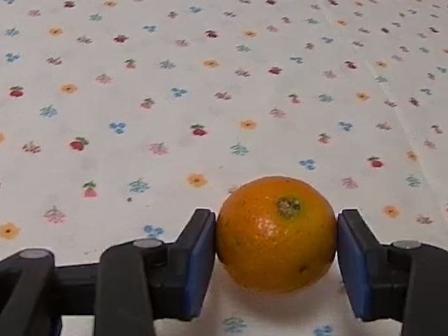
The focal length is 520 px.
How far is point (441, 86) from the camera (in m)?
0.341
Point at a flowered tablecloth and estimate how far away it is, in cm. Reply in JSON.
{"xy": [76, 86], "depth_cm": 23.7}
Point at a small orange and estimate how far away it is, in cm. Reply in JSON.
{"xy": [276, 234], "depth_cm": 14.0}
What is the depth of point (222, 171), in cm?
22.3
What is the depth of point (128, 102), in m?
0.241
